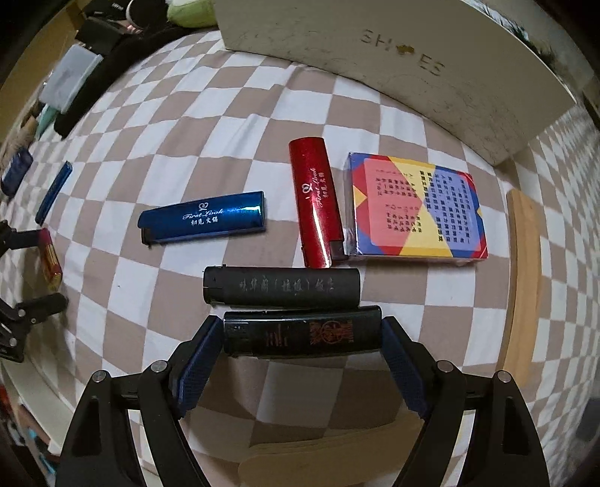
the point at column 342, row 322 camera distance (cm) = 10
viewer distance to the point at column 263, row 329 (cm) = 10
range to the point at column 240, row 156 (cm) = 13
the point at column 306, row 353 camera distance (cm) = 10
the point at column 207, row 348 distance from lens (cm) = 9
